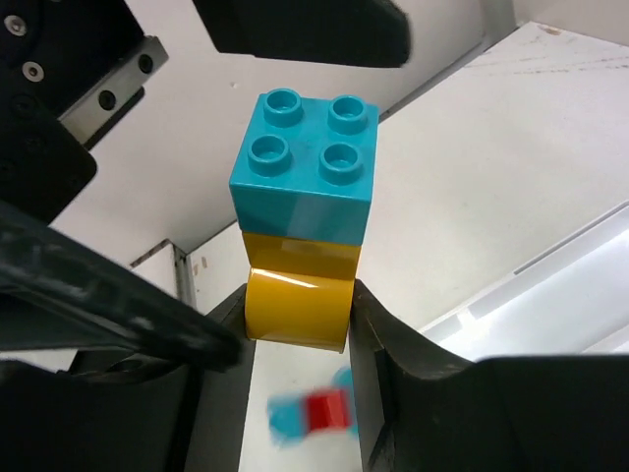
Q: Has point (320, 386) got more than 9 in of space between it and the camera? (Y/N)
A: Y.
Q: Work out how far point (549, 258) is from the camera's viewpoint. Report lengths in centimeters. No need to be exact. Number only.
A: 35
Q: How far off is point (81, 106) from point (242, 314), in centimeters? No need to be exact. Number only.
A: 8
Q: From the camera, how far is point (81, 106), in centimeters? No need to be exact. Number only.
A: 12
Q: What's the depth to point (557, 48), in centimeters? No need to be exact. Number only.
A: 55
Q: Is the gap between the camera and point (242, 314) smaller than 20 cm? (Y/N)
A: Y.
